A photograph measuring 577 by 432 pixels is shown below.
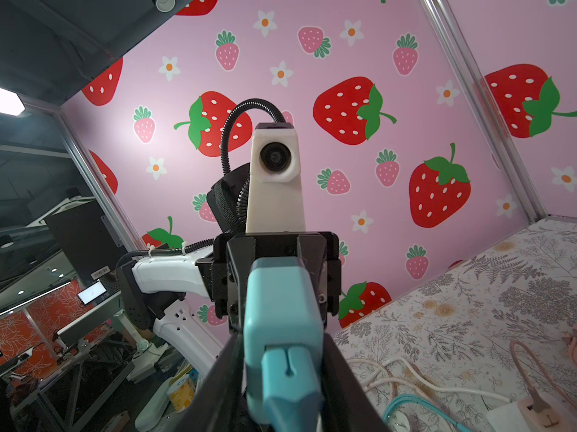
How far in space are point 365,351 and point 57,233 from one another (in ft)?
3.03

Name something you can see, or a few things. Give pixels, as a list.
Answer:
- cable connector (289, 389)

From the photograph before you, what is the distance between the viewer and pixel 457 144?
682 millimetres

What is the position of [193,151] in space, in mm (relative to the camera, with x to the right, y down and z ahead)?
(-276, -176, 690)

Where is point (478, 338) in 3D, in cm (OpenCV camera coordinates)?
(34.1, 20.7, 45.5)

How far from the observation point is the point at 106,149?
694 millimetres

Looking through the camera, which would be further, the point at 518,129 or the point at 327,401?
the point at 518,129

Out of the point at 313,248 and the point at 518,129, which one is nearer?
the point at 313,248

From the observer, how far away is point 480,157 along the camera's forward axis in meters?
0.69

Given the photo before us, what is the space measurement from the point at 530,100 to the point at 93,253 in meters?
1.25

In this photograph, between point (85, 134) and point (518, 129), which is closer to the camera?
point (518, 129)

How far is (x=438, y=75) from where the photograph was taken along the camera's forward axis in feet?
2.17

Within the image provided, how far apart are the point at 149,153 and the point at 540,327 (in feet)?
3.06

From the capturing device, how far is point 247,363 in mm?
78

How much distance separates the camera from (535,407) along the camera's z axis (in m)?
0.25

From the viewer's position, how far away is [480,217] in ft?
2.31

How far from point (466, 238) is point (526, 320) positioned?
310 millimetres

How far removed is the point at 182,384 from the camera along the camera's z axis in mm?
759
